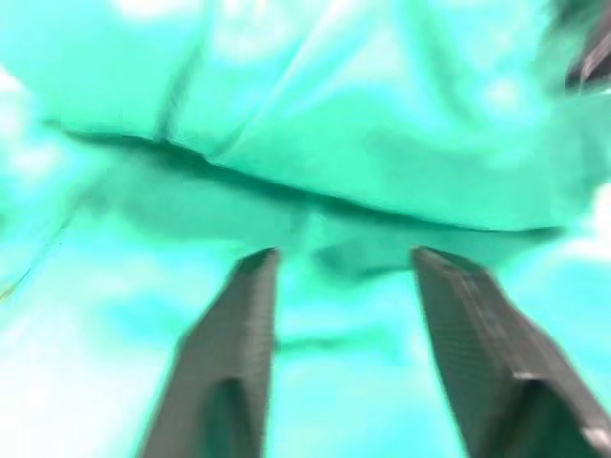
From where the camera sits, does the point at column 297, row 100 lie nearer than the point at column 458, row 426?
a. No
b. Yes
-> a
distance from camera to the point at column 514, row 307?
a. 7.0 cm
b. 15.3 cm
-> a
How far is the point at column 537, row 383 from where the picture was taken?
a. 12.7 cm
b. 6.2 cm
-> b
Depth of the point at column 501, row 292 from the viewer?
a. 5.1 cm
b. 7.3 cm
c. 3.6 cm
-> b
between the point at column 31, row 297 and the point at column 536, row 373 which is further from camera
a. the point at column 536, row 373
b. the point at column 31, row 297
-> b
